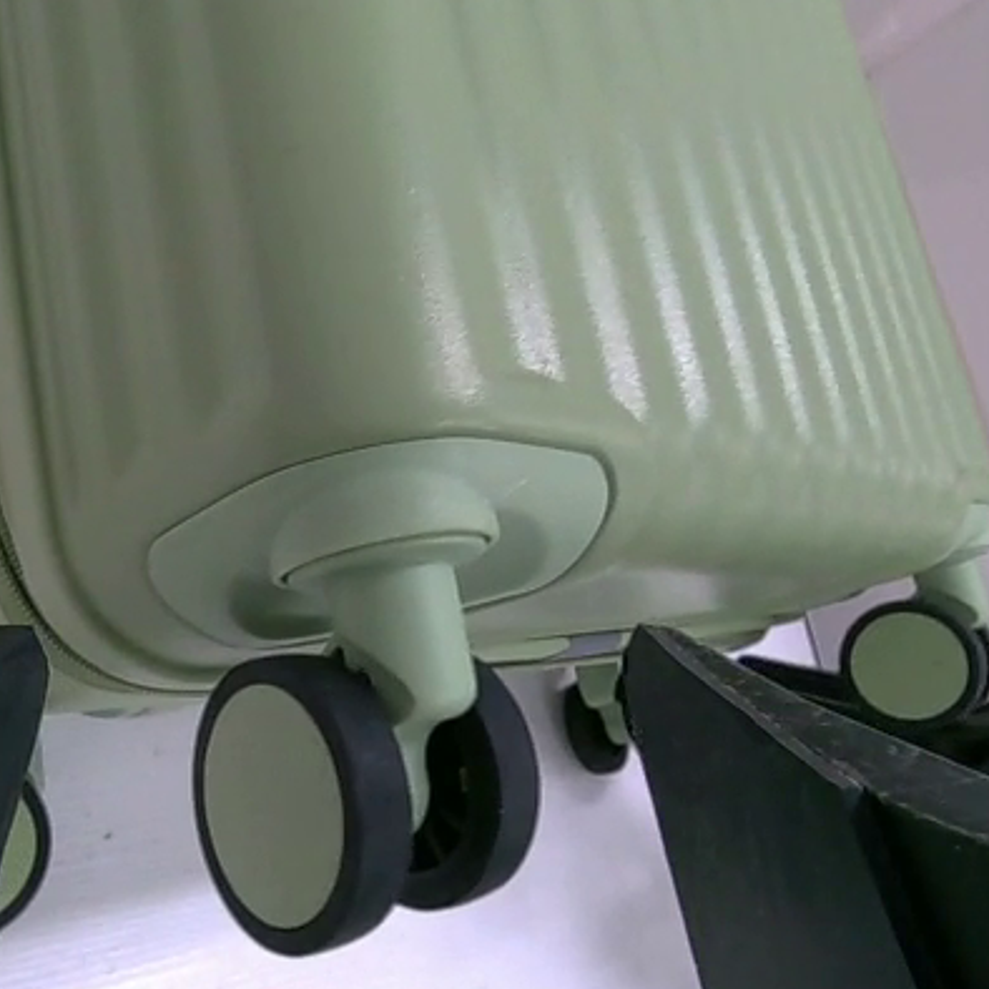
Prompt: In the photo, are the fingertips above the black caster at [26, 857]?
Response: Yes.

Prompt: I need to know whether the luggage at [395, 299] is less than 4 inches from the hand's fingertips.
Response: Yes.

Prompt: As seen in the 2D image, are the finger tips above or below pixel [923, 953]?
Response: Above.

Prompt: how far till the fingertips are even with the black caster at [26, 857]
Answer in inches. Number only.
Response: 1.5

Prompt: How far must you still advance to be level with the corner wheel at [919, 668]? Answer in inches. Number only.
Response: 5.6

